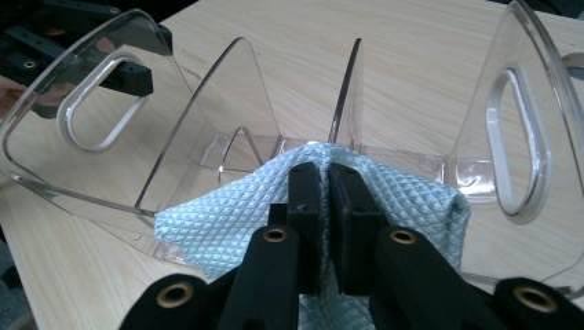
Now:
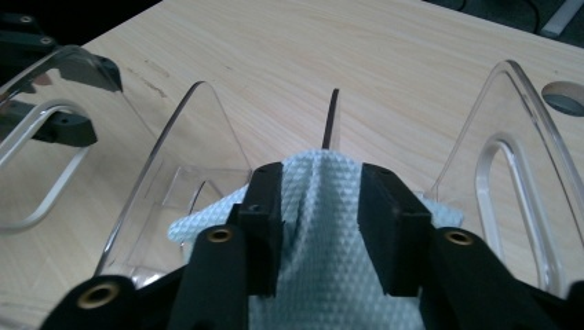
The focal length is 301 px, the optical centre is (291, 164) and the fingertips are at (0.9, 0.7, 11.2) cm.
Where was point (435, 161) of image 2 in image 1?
[454, 124]
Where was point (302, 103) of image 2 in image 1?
[326, 80]
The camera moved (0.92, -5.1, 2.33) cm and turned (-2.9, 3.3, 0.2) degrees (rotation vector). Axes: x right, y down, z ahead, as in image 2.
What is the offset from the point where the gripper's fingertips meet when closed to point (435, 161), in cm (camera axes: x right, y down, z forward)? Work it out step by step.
Same point in image 1: (454, 124)
Lens distortion: small
Without the rotation = (454, 124) rotated by (2.9, -3.3, -0.2) degrees = (433, 109)
Shift in y = 109 - 161 = -52 px
Pixels from centre = 109 - 164 = -55 px
Depth = (focal length × move down - pixels from centre × move ahead) / shift = (301 × (-5.1) - (-55) × 2.33) / (-52) = (-1535.1 - (-128.15)) / (-52) = -1406.95 / (-52) = 27.1 cm
Right of the camera = (x - centre x) × depth / focal length = (435 - 291) × 27.1 / 301 = 13.0 cm
Down from the camera = (y - centre y) × depth / focal length = (161 - 164) × 27.1 / 301 = -0.3 cm
From the fingertips = (right, down, depth) - fingertips = (13.0, -0.3, 27.1) - (0.9, 0.7, 11.2) = (12.1, -1.0, 15.9) cm
Is that point where the fingertips would close? no
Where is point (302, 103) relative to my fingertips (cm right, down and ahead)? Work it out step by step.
Same point in image 1: (326, 80)
Lens distortion: small
Without the rotation = (326, 80) rotated by (2.9, -3.3, -0.2) degrees = (309, 64)
Shift in y = 64 - 103 = -39 px
Pixels from centre = 64 - 164 = -100 px
Depth = (focal length × move down - pixels from centre × move ahead) / shift = (301 × (-5.1) - (-100) × 2.33) / (-39) = (-1535.1 - (-233)) / (-39) = -1302.1 / (-39) = 33.4 cm
Right of the camera = (x - centre x) × depth / focal length = (302 - 291) × 33.4 / 301 = 1.2 cm
Down from the camera = (y - centre y) × depth / focal length = (103 - 164) × 33.4 / 301 = -6.8 cm
From the fingertips = (right, down, depth) - fingertips = (1.2, -6.8, 33.4) - (0.9, 0.7, 11.2) = (0.3, -7.5, 22.2) cm
Is that point where the fingertips would close? no
